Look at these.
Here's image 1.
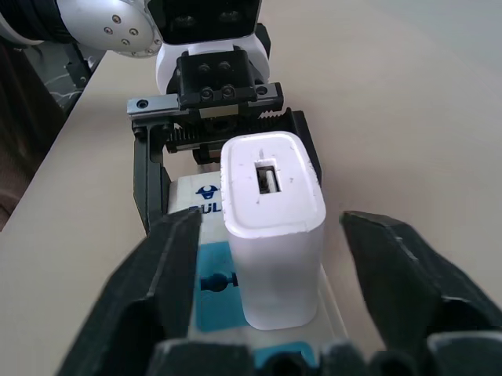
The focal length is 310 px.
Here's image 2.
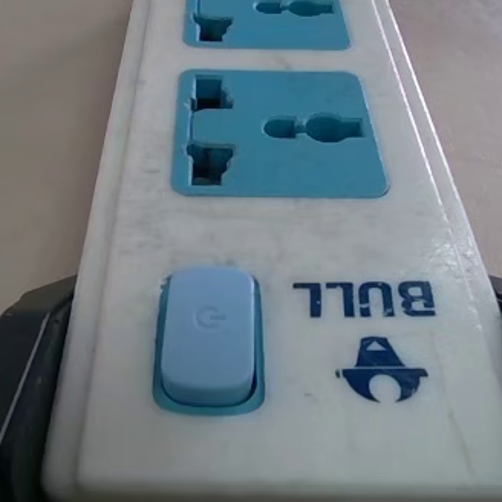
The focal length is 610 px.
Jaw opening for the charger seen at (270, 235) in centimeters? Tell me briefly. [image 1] Maybe 2.5 cm.
